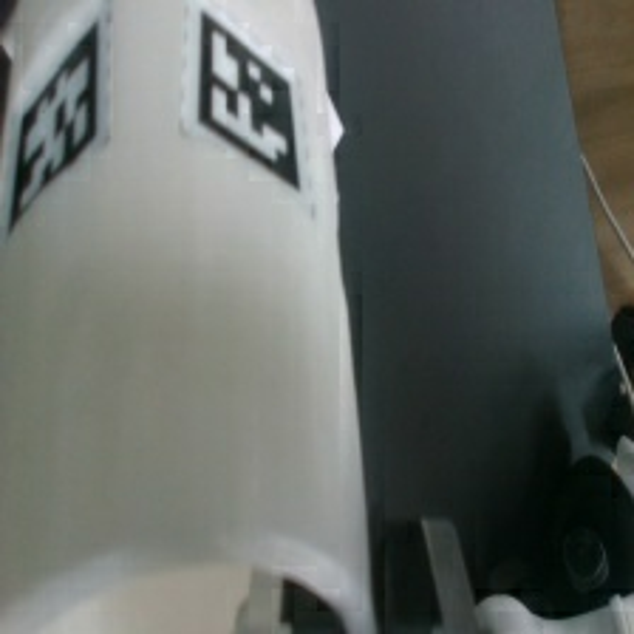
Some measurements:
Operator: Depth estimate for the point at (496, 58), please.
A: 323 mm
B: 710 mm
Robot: A
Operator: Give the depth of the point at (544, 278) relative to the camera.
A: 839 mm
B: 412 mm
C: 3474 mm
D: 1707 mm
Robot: B
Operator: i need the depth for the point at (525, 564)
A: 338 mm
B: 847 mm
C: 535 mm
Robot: C
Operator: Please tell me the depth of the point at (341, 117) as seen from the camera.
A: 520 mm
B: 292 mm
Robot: B
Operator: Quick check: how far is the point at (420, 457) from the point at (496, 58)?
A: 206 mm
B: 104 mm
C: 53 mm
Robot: A
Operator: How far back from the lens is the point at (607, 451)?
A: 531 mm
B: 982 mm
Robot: A
